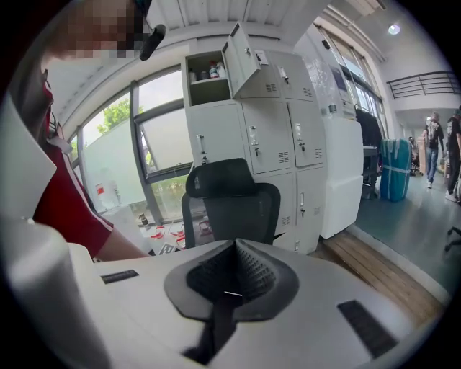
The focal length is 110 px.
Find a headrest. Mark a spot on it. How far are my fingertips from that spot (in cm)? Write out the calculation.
Where the fingertips would meet: pixel (225, 238), depth ≈ 10.7 cm
Headrest: pixel (225, 179), depth ≈ 49.9 cm
Forward = object depth - fingertip depth = 49.9 - 10.7 = 39.2 cm
Right of the fingertips ≈ -2.5 cm
Down from the fingertips ≈ -8.8 cm
Total distance = sqrt(forward^2 + right^2 + down^2) = sqrt(39.2^2 + (-2.5)^2 + (-8.8)^2) = 40.3 cm
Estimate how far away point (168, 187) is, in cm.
137.7
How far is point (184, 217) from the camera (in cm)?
60.2
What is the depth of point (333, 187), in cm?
66.6
